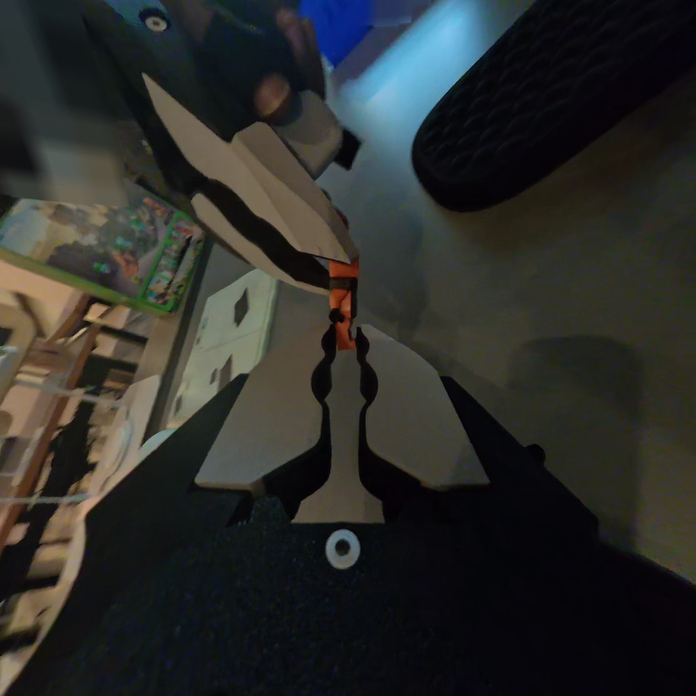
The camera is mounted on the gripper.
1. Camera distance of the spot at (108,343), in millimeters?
3582 mm
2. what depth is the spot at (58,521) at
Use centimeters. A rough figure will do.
273 cm
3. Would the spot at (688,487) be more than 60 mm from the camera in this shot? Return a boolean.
True
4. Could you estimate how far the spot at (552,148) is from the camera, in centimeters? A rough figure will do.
17 cm
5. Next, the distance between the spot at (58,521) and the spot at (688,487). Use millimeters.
4173 mm
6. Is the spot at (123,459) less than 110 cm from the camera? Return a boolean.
True
